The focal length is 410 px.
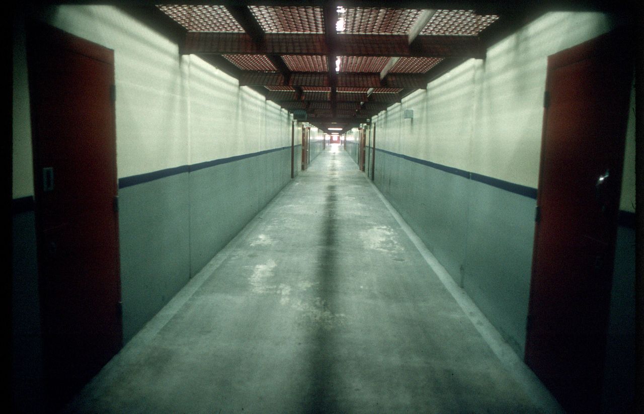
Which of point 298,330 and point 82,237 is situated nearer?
point 82,237

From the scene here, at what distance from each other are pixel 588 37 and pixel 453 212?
2995mm

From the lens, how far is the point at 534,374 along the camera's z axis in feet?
10.2

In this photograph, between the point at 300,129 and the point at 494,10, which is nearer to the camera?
the point at 494,10

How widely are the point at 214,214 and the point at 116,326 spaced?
110 inches

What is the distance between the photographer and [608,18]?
2.38m

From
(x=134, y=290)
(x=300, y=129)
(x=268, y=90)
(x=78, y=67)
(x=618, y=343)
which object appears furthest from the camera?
(x=300, y=129)

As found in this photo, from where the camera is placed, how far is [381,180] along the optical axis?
1320cm

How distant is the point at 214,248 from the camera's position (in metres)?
6.02

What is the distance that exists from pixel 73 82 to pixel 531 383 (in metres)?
3.76

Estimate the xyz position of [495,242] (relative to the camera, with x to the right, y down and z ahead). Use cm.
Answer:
(166, 34, 394)

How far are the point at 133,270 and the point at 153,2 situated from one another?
214 centimetres

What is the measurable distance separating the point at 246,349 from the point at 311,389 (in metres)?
0.77

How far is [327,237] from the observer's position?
23.7ft

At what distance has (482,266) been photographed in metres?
4.26

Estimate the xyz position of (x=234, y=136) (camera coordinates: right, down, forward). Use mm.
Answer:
(-1512, -1229, 7137)

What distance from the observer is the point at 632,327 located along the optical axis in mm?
2080

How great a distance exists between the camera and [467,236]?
474 cm

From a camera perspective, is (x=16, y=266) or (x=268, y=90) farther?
(x=268, y=90)

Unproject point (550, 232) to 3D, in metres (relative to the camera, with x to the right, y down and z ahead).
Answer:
(1.61, 0.18, 2.90)

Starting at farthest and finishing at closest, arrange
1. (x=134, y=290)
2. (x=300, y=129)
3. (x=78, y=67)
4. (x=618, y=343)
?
(x=300, y=129) > (x=134, y=290) > (x=78, y=67) > (x=618, y=343)

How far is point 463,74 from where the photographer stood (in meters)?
5.17

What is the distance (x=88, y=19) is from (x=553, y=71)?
3256mm
